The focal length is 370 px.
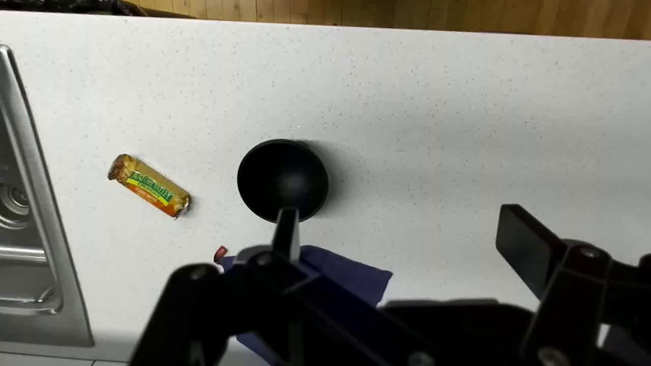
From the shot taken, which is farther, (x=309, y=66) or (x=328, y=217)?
(x=328, y=217)

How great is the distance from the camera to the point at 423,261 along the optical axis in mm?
591

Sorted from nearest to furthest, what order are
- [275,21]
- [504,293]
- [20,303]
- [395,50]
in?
[395,50]
[504,293]
[20,303]
[275,21]

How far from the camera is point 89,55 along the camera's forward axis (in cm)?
50.1

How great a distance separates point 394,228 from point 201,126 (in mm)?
321

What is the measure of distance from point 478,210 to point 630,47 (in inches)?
10.56

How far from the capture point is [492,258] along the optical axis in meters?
0.58

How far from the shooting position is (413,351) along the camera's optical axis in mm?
72

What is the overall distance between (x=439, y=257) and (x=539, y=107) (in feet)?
0.85

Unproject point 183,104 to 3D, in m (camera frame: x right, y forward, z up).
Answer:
(-0.199, 0.518, 0.110)

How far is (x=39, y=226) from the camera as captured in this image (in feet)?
2.01

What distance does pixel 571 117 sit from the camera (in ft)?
1.60

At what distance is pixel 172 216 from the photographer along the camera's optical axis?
1.833ft

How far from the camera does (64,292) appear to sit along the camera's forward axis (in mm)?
669

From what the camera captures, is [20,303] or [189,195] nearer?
[189,195]

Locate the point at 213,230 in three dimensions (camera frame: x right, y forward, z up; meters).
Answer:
(-0.182, 0.595, -0.074)

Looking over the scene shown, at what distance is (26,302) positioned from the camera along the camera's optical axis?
2.251 feet

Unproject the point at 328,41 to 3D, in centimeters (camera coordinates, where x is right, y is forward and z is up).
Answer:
(0.1, 47.3, 18.0)

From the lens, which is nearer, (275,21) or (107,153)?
(107,153)

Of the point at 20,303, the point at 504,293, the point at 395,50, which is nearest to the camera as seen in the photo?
the point at 395,50

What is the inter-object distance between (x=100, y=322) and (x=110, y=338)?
1.61 inches

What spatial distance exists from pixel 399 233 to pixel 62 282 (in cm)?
59.4

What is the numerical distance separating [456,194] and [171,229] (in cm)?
44.8
